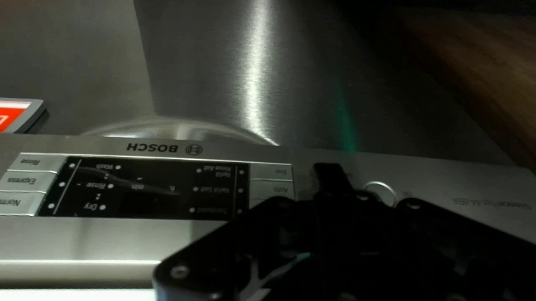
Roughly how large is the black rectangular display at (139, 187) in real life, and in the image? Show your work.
Actual size ≈ 11.9 cm
Edges: (52, 186), (248, 190)
Apparent size = sqrt((248 - 52)^2 + (190 - 186)^2) = 196 px
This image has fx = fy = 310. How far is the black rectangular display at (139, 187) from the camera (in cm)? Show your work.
Depth = focal length * actual size / apparent size = 310 * 11.9 / 196 = 18.8 cm
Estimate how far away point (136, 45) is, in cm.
38.8
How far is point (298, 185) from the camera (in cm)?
20.6
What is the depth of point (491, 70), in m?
0.476
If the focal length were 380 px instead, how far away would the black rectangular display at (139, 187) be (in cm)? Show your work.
Depth = focal length * actual size / apparent size = 380 * 11.9 / 196 = 23.1 cm
